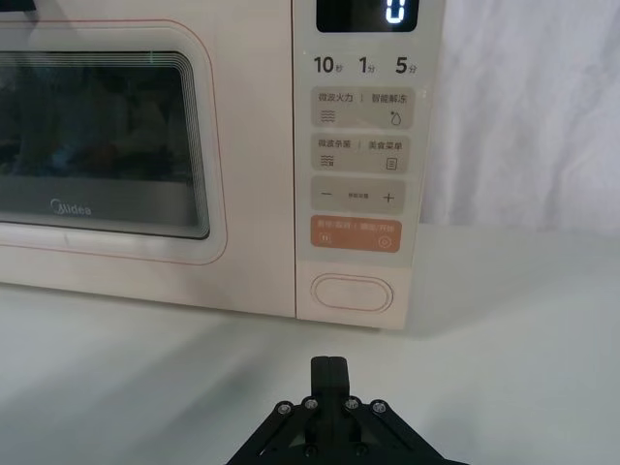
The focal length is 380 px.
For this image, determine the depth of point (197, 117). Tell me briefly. Looking through the camera, point (197, 117) is about 24.0 centimetres away.
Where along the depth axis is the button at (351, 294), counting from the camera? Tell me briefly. In this image, the depth of the button at (351, 294) is roughly 26.9 centimetres.
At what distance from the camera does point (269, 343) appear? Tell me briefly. Looking through the camera, point (269, 343) is about 28.3 centimetres away.
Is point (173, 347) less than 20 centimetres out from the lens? no
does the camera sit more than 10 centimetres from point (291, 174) yes
